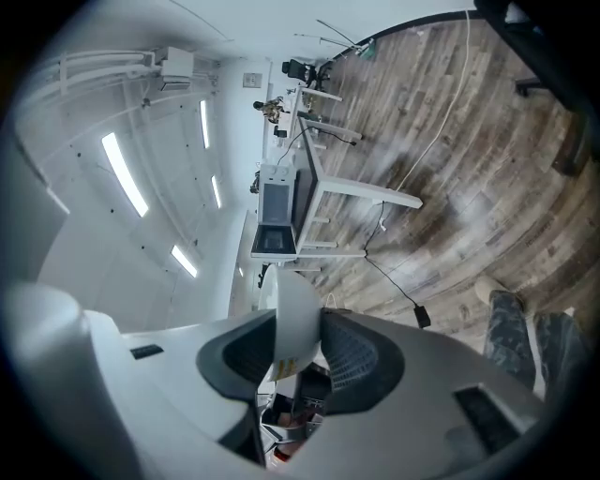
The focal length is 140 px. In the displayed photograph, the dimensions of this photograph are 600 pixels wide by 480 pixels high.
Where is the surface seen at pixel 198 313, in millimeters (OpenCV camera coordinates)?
(-2850, 2136, 3114)

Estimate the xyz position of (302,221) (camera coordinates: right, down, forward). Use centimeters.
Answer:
(0.6, -8.2, 76.6)

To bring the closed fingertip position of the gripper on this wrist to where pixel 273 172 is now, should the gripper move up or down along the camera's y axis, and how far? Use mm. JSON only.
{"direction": "up", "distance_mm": 469}

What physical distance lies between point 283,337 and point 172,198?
412.4cm

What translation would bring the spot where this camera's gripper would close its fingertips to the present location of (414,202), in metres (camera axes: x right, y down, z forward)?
(0.701, -0.264, 0.606)

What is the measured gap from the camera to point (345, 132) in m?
1.33

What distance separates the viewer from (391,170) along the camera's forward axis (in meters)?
0.99

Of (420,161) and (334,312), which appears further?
(420,161)

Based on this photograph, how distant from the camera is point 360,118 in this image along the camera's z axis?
52.37 inches

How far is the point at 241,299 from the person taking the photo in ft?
14.03

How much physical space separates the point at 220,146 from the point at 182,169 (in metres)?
1.65

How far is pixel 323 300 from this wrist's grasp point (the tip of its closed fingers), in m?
2.39

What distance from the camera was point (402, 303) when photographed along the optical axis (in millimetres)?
821

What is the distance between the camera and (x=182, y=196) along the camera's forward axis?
9.857 ft

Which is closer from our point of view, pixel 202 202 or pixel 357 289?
pixel 357 289

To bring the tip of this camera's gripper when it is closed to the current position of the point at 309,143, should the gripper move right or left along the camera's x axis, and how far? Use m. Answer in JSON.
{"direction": "right", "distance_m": 0.060}

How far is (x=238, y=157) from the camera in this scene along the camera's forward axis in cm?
420.4

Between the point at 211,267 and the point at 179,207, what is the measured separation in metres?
2.05

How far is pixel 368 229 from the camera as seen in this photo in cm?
128.2

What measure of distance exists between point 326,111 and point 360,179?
2173mm

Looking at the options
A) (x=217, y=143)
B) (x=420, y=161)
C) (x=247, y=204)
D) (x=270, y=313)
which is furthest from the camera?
(x=247, y=204)

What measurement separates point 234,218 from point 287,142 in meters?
5.13

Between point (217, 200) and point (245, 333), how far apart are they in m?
5.26

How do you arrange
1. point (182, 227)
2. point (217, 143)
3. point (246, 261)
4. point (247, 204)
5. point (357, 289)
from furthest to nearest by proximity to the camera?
point (247, 204), point (246, 261), point (217, 143), point (182, 227), point (357, 289)

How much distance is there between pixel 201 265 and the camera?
3873 mm

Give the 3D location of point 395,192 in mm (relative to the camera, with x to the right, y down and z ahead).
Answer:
(532, -249, 695)

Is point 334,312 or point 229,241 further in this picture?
point 229,241
